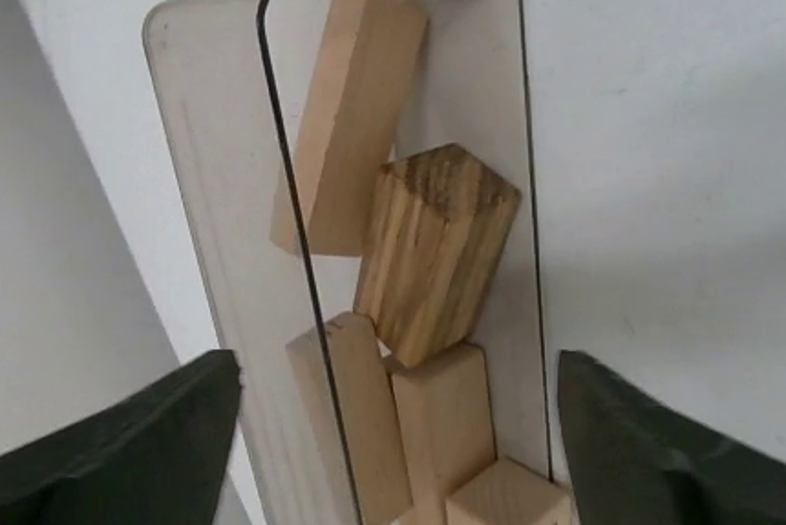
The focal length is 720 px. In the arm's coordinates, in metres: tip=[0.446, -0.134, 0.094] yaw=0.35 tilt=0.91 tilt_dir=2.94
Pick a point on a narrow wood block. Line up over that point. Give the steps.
Narrow wood block: pixel (371, 39)
Spot straight below the gripper: (599, 262)
Offset right in the picture ≈ -0.060 m
Offset up in the picture ≈ 0.055 m
Picture right, in the arm's axes = (cos(yaw), sin(yaw)) = (cos(0.35), sin(0.35)) = (0.939, 0.343)
Picture up, in the arm's axes = (-sin(yaw), cos(yaw)) = (-0.343, 0.939)
Move = offset right × picture right + offset up × picture up = -0.060 × (0.939, 0.343) + 0.055 × (-0.343, 0.939) = (-0.075, 0.031) m
Target = tip + move = (0.446, -0.134) + (-0.075, 0.031) = (0.371, -0.103) m
Distance to move = √((-0.075)² + 0.031²) = 0.081 m
Lined up already (within 0.02 m)? 0.081 ≥ 0.02, so no
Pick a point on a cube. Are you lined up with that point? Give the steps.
Cube: pixel (510, 518)
Spot straight below the gripper: (599, 262)
Offset right in the picture ≈ -0.008 m
Offset up in the picture ≈ -0.086 m
Picture right, in the arm's axes = (cos(yaw), sin(yaw)) = (cos(0.35), sin(0.35)) = (0.939, 0.343)
Picture up, in the arm's axes = (-sin(yaw), cos(yaw)) = (-0.343, 0.939)
Move = offset right × picture right + offset up × picture up = -0.008 × (0.939, 0.343) + (-0.086) × (-0.343, 0.939) = (0.022, -0.083) m
Target = tip + move = (0.446, -0.134) + (0.022, -0.083) = (0.468, -0.217) m
Distance to move = √(0.022² + (-0.083)²) = 0.086 m
Lined up (within 0.02 m)? 0.086 ≥ 0.02, so no
